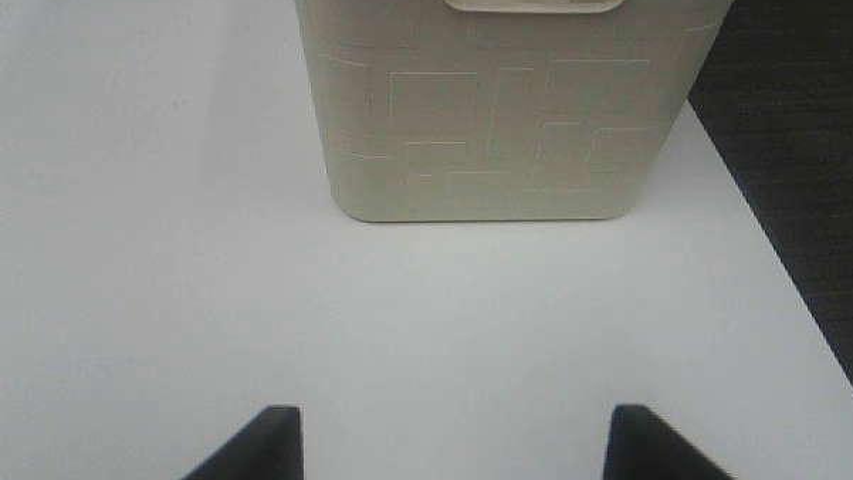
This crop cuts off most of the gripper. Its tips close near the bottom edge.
Does the beige bin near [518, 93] appear on the left or right relative to the tool tip? Answer in JSON.
Answer: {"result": "right"}
How far is the beige bin displaced vertically from the end effector's aim, in the end effector frame, in cm? Answer in JSON. Positive means up.
Answer: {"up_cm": 3.1}
If the hand keeps moving straight where it points, how far until the fingertips are level with the beige bin, in cm? Answer in JSON.
Answer: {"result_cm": 25.3}
